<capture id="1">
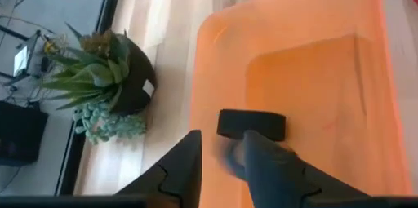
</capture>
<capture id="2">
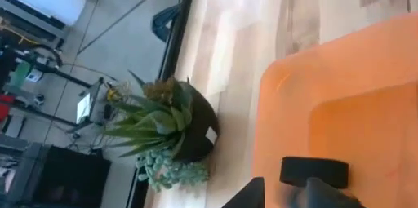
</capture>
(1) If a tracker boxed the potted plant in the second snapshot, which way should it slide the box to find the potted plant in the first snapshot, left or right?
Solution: Left
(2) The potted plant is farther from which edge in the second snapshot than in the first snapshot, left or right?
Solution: Left
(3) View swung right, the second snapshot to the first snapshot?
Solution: Yes
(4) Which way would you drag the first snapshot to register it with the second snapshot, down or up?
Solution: Down
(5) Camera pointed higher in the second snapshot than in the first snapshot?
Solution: Yes
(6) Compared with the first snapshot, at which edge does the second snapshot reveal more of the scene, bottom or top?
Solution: Top
